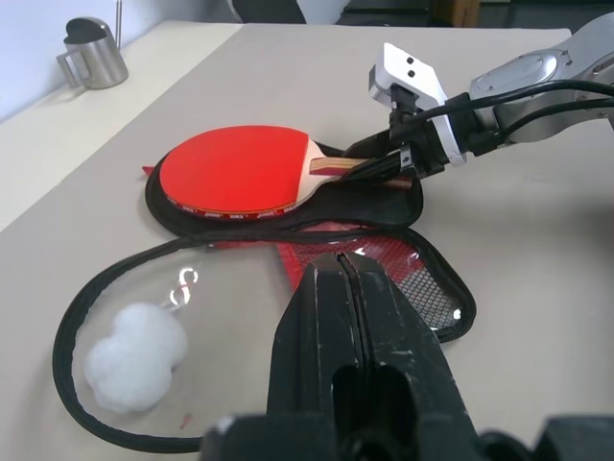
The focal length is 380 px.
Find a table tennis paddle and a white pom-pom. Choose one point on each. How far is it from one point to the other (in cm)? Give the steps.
Table tennis paddle: at (250, 172), depth ≈ 36.6 cm
White pom-pom: at (130, 364), depth ≈ 22.2 cm
Offset in the image plane ≈ 14.6 cm
Depth offset = 36.6 - 22.2 = 14.4 cm
Straight-line distance = √(offset in the image plane² + depth offset²) = √(14.6² + 14.4²) = 20.5 cm
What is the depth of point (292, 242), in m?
0.308
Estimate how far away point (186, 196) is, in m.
0.346
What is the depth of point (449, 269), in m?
0.280
